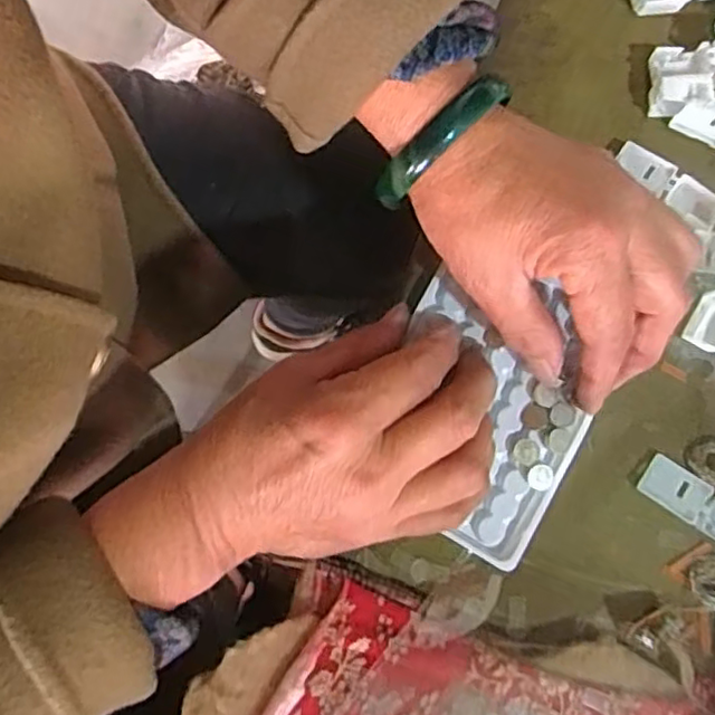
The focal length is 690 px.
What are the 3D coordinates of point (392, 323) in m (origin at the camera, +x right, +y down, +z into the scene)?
(0.015, -0.015, 0.306)

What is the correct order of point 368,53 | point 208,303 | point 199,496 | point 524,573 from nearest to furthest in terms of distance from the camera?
point 368,53
point 199,496
point 524,573
point 208,303

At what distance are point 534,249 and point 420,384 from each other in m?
0.067

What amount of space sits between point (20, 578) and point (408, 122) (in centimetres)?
22.5

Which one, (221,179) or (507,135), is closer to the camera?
(507,135)

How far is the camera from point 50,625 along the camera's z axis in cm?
25.3

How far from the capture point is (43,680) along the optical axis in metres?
0.251

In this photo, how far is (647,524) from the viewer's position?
0.321m

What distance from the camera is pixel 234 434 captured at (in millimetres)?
283

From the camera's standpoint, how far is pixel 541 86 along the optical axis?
341 mm

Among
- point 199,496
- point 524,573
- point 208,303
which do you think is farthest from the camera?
point 208,303

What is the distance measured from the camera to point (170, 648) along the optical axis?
31.0cm

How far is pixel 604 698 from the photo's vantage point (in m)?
0.297

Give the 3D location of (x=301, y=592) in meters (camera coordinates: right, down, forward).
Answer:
(-0.025, 0.100, 0.305)

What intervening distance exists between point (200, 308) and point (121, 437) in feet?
0.341

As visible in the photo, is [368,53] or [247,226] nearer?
[368,53]

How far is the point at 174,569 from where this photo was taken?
282 mm

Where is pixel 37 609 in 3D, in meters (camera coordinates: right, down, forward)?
(-0.115, 0.090, 0.252)

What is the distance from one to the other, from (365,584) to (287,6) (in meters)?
0.235

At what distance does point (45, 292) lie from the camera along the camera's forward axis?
0.729ft

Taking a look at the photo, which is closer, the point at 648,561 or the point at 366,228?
the point at 648,561

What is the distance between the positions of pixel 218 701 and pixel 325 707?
4.4 cm

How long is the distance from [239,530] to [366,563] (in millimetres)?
62
